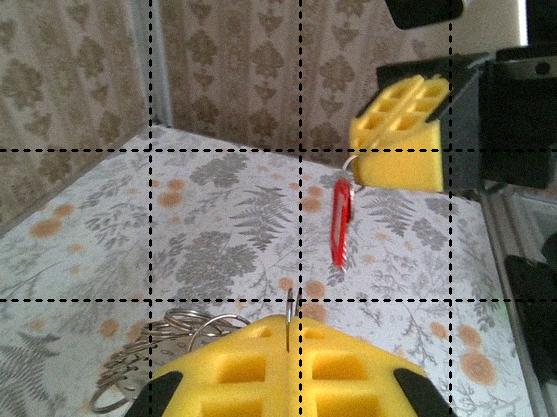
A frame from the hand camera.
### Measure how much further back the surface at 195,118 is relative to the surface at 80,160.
approx. 17.3cm

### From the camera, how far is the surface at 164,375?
approx. 6.3cm

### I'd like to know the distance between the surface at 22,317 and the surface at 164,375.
approx. 44.0cm

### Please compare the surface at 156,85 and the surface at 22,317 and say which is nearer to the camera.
the surface at 22,317

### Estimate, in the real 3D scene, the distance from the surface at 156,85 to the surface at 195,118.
approx. 11.1cm

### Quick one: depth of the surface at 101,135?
approx. 66.8cm

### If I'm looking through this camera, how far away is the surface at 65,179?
approx. 60.3cm

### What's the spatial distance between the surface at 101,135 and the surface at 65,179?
approx. 11.7cm

